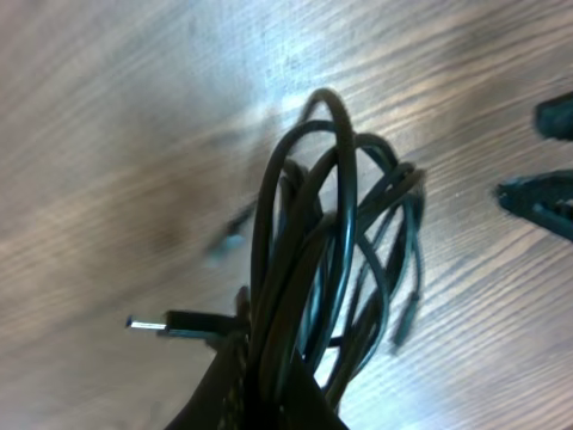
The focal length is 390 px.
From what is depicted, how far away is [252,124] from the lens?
25.3 centimetres

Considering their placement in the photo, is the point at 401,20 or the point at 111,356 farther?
the point at 111,356

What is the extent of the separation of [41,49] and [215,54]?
10.5cm

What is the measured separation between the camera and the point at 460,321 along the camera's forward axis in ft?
1.017

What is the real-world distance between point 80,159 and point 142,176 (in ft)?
0.132

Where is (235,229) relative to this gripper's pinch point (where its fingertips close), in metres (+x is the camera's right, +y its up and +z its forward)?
(-0.029, 0.024, 0.172)

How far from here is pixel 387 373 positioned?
0.311m

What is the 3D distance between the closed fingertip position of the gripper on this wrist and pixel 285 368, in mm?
24

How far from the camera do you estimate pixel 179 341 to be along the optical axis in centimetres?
28.0

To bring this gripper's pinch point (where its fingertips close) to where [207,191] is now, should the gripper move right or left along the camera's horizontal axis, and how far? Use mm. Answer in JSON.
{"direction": "left", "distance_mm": 47}

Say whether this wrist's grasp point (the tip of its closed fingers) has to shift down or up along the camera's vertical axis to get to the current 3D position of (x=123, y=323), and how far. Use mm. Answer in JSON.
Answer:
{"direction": "down", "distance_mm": 43}

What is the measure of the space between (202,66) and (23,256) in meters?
0.174

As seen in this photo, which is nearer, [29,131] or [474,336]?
[29,131]

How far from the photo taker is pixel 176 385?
0.287 meters

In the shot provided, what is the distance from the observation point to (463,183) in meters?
0.283

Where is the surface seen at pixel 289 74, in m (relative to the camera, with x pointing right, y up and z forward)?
(0.002, 0.090, 0.249)

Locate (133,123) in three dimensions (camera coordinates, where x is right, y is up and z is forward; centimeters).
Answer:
(-9.8, 5.8, 24.2)

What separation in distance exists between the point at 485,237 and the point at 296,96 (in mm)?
175

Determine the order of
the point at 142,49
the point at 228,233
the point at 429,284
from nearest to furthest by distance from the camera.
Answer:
the point at 142,49
the point at 228,233
the point at 429,284

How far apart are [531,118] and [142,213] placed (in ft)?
0.910

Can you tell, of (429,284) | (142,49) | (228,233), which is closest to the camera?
(142,49)

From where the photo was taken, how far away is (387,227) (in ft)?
0.903

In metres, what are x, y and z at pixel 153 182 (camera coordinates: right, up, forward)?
(-0.088, 0.022, 0.252)

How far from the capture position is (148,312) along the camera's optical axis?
10.68 inches

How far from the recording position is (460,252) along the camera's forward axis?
0.295 metres
